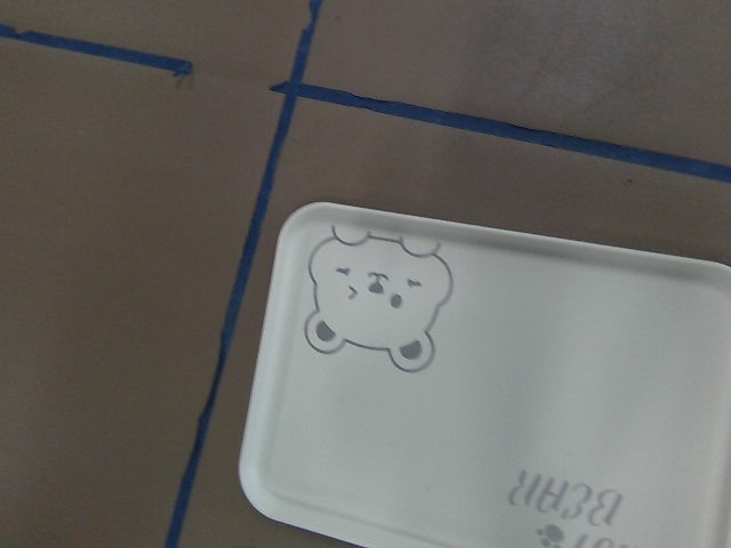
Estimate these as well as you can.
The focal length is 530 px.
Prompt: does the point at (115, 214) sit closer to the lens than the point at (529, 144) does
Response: No

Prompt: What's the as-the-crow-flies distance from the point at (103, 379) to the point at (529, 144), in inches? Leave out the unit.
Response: 14.4

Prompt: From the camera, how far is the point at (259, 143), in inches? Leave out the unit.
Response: 15.7

